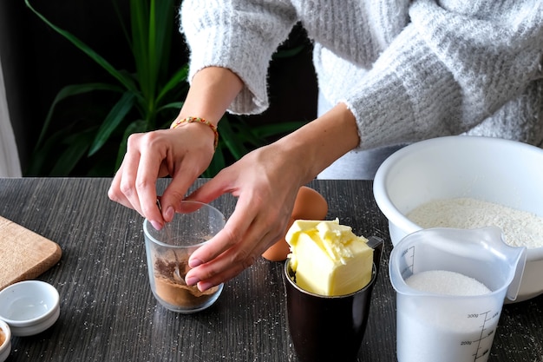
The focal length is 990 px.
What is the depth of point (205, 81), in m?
1.057
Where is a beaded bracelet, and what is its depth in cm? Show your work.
Pixel: (200, 121)
Edge pixels: (173, 121), (218, 133)
Size in pixels = sqrt((218 - 173)^2 + (133 - 121)^2) = 47 px
Real size: about 4.7 cm
Depth = focal length * real size / size in pixels = 990 * 4.7 / 47 = 99.0 cm
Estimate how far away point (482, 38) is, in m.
1.036
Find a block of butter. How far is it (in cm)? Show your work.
Pixel: (329, 257)
Edge pixels: (286, 233), (369, 280)
Size in pixels = sqrt((369 - 286)^2 + (280 - 233)^2) = 95 px
Real size: about 8.1 cm
Depth = focal length * real size / size in pixels = 990 * 8.1 / 95 = 84.4 cm
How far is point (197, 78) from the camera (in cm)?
107.0
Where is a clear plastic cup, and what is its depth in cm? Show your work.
Pixel: (178, 254)
Edge pixels: (173, 311), (190, 201)
Size in pixels = sqrt((190 - 173)^2 + (311 - 201)^2) = 111 px
Real size: about 10.6 cm
Depth = focal length * real size / size in pixels = 990 * 10.6 / 111 = 94.5 cm
